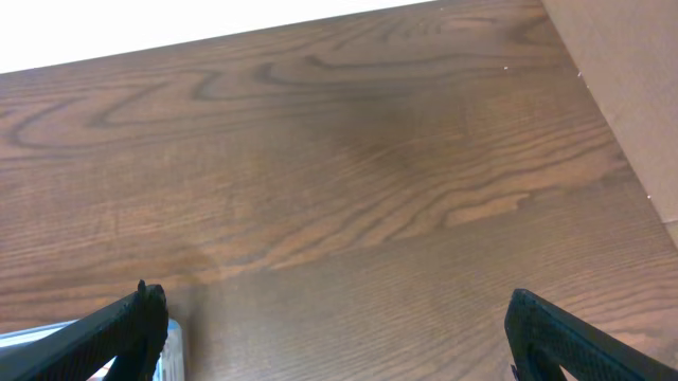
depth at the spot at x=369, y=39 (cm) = 51
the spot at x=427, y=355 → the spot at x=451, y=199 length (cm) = 19
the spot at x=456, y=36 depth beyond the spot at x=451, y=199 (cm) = 8
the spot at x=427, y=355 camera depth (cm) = 38
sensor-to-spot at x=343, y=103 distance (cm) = 48
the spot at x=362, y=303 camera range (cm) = 40
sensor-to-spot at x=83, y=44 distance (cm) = 46
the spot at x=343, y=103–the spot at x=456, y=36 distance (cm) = 21
